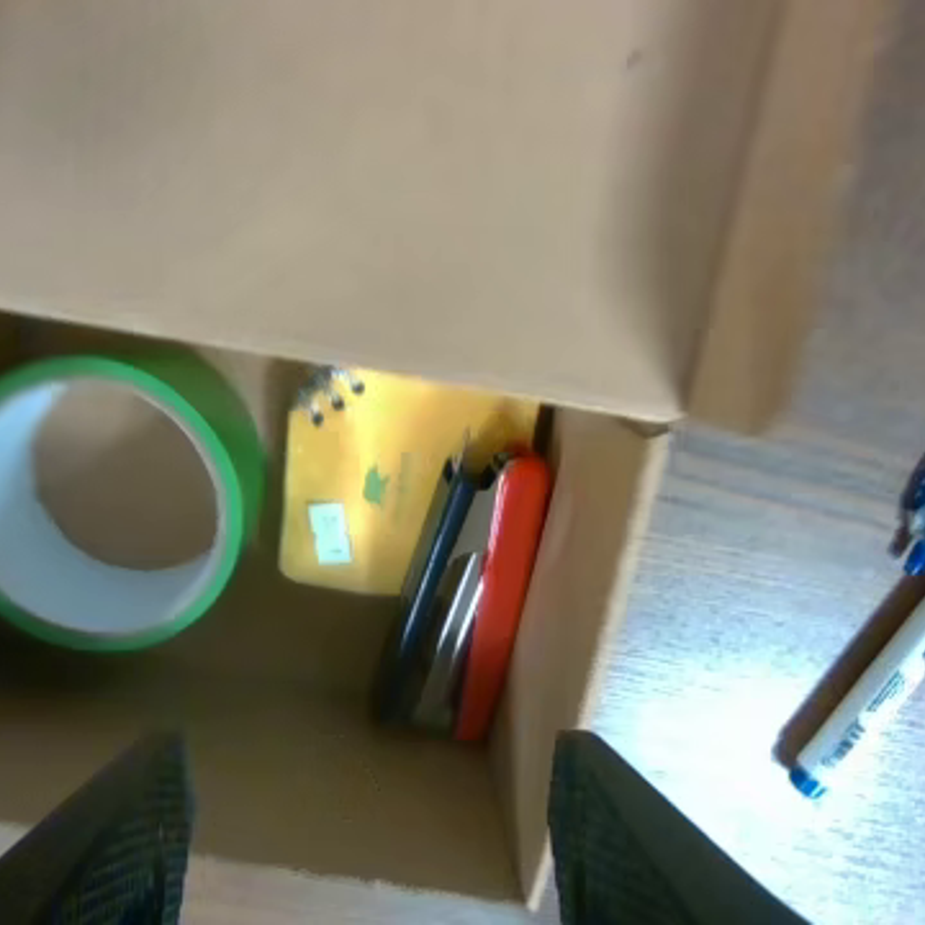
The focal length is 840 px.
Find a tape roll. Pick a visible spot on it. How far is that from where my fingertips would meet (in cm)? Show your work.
Where the fingertips would meet: pixel (371, 766), depth ≈ 9.5 cm
Tape roll: pixel (91, 605), depth ≈ 26.7 cm
Forward = object depth − fingertip depth = 26.7 − 9.5 = 17.2 cm
Right of the fingertips ≈ -9.0 cm
Down from the fingertips ≈ 1.2 cm
Total distance = √(forward² + right² + down²) = √(17.2² + (-9.0)² + 1.2²) = 19.4 cm
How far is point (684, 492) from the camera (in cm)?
29.4
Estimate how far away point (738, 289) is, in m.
0.168
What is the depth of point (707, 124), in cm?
17.2
